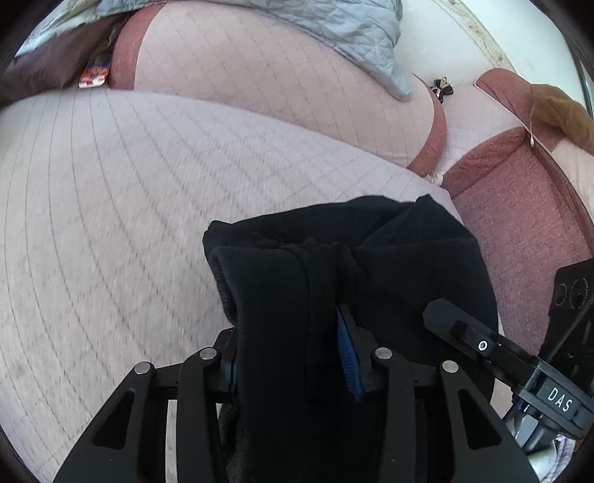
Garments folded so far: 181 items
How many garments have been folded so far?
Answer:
So far, 181 items have been folded.
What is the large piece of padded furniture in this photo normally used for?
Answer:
Sitting or lounging on.
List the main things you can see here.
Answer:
I can see a quilted sofa with cushions, a piece of black cloth, a pale blue-grey quilted cover, a small red wrapper or packet, and black gripper parts.
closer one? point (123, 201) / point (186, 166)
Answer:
Point (123, 201), it seems.
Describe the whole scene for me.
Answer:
A black gripper is at a piece of dark, bunched-up fabric in front of a pale quilted sofa. The sofa has pinkish-red trim and cushions along the back, with a light blue-grey quilted cover draped over the top. A small red packet lies near the back of the seat on the left.
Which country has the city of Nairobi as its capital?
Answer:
Nairobi is the capital of Kenya.
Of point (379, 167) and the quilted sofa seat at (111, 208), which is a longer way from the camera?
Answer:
Point (379, 167) lies farther out.
